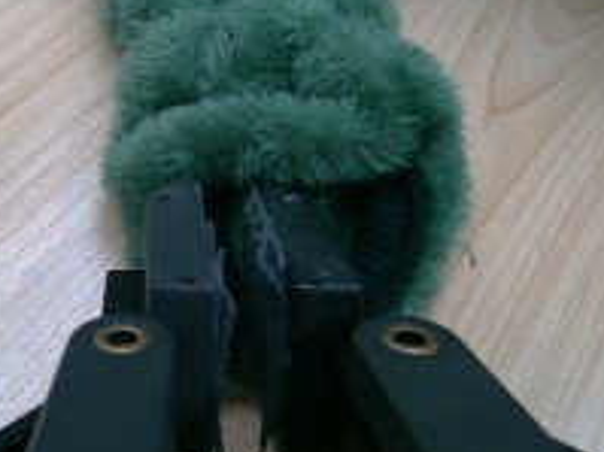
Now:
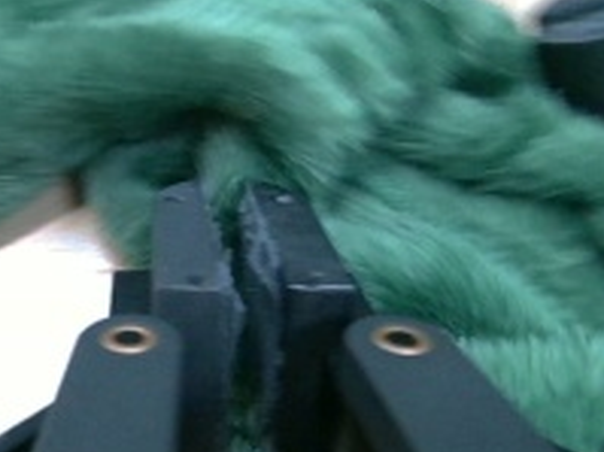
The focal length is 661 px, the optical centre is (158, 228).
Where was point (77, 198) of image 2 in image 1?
out of view
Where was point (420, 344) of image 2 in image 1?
on the gripper
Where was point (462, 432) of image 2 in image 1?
on the gripper
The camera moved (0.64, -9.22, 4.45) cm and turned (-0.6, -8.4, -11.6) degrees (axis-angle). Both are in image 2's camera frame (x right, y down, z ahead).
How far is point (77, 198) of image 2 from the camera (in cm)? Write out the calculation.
Same point in image 1: out of view, so can't triangulate
Estimated depth ≈ 12.5 cm
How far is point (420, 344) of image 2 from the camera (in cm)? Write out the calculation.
Same point in image 1: it moves with the camera, so can't triangulate
Estimated depth ≈ 7.0 cm
